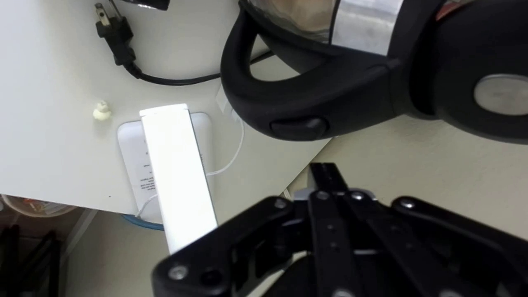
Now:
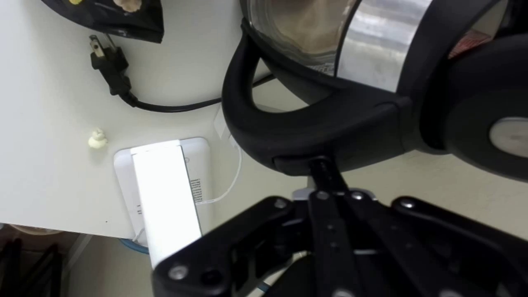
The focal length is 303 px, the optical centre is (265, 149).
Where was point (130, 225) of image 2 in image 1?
[133, 200]
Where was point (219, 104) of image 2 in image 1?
[219, 78]
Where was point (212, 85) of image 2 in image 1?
[212, 60]
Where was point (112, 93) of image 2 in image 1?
[117, 63]
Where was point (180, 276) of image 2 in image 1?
on the gripper
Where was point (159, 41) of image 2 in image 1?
[165, 8]
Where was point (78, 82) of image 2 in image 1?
[83, 52]
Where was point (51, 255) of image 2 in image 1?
[49, 241]
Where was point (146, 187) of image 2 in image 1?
[156, 147]
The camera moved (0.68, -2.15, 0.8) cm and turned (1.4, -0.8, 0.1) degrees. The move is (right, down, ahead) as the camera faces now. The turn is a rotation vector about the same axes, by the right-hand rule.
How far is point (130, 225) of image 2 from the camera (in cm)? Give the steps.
Match in image 1: (133, 200)
Lens distortion: small
Corrected for the turn = (133, 200) rotated by (-1.4, 0.8, -0.1) degrees = (138, 208)
Parallax in y = 208 - 225 = -17 px
Pixels from centre = 208 - 149 = 59 px
Depth = (focal length * move down - pixels from centre * move ahead) / parallax = (303 * (-2.15) - 59 * 0.8) / (-17) = (-651.45 - 47.2) / (-17) = -698.65 / (-17) = 41.1 cm
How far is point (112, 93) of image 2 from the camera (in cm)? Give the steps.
Match in image 1: (117, 63)
Lens distortion: small
Corrected for the turn = (117, 63) rotated by (-1.4, 0.8, -0.1) degrees = (123, 72)
Parallax in y = 72 - 93 = -21 px
Pixels from centre = 72 - 149 = -77 px
Depth = (focal length * move down - pixels from centre * move ahead) / parallax = (303 * (-2.15) - (-77) * 0.8) / (-21) = (-651.45 - (-61.6)) / (-21) = -589.85 / (-21) = 28.1 cm
